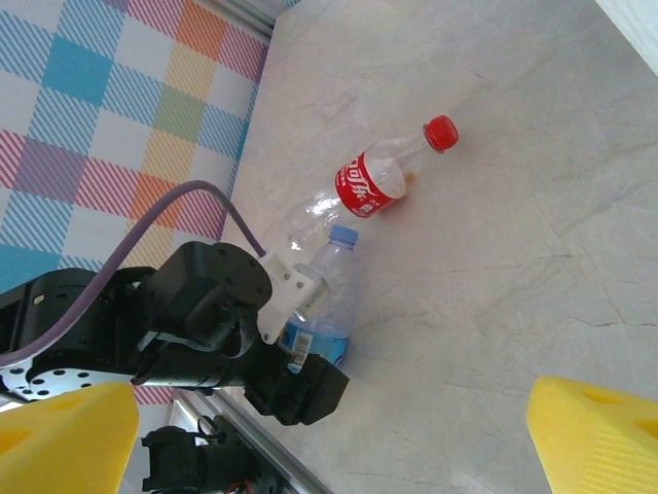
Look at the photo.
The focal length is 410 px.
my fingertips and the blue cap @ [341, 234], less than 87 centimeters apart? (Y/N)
Y
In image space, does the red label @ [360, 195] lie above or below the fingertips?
above
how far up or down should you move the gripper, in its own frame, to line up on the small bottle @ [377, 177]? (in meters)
0.039 meters down
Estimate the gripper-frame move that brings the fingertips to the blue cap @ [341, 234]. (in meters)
0.017 meters right, 0.114 meters down, 0.348 meters forward
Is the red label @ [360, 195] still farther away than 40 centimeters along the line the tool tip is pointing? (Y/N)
N
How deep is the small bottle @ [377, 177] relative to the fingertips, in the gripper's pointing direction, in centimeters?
about 31.6 centimeters
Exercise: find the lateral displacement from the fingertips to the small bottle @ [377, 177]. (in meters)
0.049 meters right
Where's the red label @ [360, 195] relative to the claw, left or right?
right
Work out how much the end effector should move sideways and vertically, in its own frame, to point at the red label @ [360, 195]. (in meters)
0.033 meters right, 0.058 meters down
